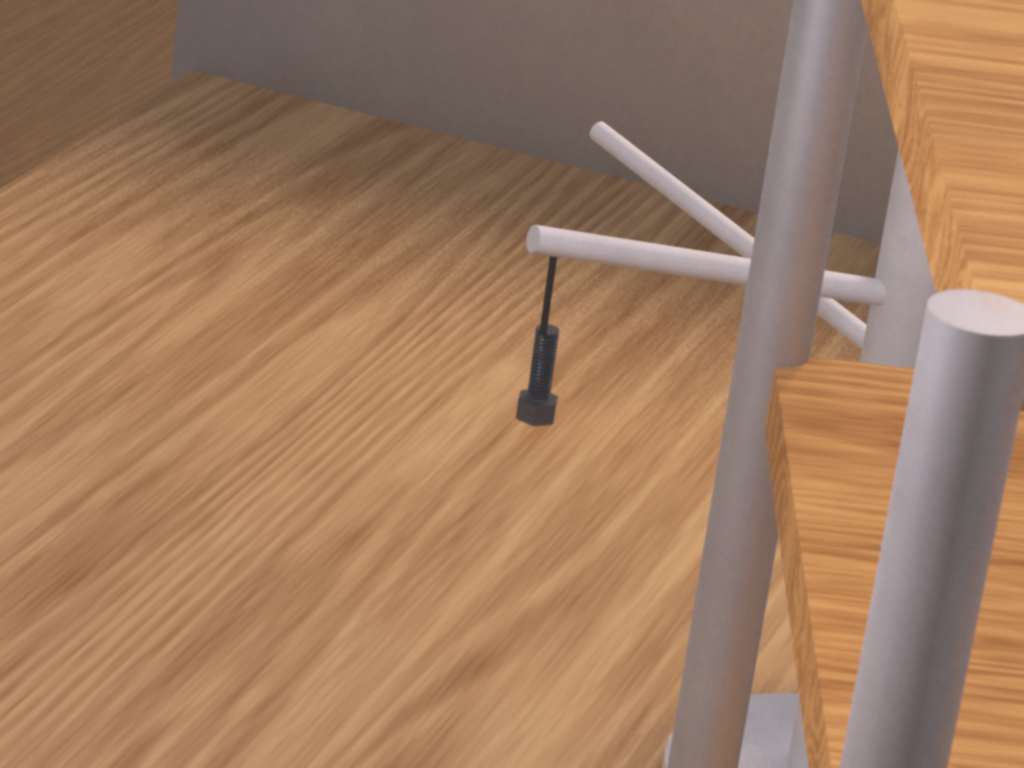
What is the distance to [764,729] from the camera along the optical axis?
49.67 inches

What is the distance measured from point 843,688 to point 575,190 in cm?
104.3

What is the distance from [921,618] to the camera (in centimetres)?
60.9

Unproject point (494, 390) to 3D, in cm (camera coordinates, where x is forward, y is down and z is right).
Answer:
(153.5, 0.3, -0.8)

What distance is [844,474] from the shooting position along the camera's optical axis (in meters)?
0.839

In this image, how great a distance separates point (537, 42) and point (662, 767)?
625 mm

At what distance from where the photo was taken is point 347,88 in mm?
1833

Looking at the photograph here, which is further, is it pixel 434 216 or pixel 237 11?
pixel 237 11

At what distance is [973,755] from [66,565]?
673mm

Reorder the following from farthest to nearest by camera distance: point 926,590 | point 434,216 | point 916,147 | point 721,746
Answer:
point 434,216, point 721,746, point 916,147, point 926,590

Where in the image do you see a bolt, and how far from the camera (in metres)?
(538, 393), 1.123 metres

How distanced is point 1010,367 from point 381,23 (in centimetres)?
124.6

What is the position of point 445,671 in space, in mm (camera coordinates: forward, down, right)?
(1300, 108, -25)

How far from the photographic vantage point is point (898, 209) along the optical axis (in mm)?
1145

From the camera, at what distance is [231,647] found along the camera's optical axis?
1297mm

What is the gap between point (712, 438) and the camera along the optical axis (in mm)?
1518

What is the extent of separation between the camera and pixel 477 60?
1800 millimetres

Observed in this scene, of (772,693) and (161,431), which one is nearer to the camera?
(772,693)
